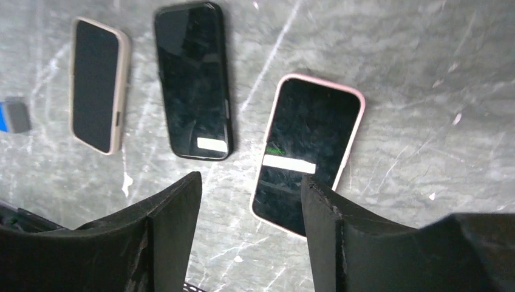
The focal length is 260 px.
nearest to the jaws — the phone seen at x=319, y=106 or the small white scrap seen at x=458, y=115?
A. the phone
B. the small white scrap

A. the phone

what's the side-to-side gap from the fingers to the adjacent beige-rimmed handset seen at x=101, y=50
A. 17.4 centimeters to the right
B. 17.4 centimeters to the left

B. 17.4 centimeters to the left

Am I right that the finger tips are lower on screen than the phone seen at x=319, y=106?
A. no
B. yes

B. yes

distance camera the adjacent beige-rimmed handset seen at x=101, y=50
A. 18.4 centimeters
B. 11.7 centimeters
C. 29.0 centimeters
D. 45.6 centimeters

C. 29.0 centimeters

